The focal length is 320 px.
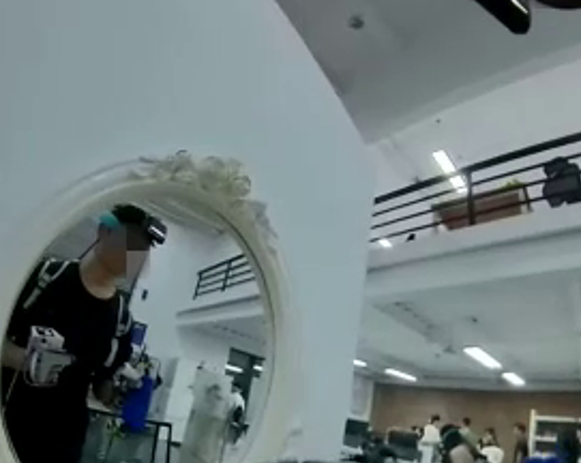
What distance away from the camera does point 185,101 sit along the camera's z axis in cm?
61.2

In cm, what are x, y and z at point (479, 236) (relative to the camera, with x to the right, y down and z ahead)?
(159.6, -0.2, 253.4)

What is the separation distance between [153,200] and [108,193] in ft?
0.28

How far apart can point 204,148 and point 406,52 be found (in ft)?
14.31

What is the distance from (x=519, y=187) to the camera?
2.80 metres

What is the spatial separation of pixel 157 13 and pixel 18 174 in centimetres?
45.8

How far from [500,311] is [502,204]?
118.5 centimetres

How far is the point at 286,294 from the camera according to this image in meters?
0.63

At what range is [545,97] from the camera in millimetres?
3629

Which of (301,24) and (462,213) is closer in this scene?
(462,213)

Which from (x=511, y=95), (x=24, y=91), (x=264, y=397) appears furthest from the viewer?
(x=511, y=95)

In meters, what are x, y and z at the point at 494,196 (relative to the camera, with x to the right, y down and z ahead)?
(1.987, -0.413, 2.917)

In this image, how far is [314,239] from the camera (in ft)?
2.57

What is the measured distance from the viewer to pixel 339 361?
0.74m

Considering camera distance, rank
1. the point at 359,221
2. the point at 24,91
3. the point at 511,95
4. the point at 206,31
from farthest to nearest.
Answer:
the point at 511,95
the point at 359,221
the point at 206,31
the point at 24,91

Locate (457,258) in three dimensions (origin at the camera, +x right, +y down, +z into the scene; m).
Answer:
(1.474, 0.197, 2.664)

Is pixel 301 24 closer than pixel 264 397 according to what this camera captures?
No

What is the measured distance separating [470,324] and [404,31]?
12.364ft

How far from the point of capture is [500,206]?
276.2 cm

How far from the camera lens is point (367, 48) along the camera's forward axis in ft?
13.72

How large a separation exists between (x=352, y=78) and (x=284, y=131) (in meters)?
4.39

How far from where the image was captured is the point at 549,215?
2.15m
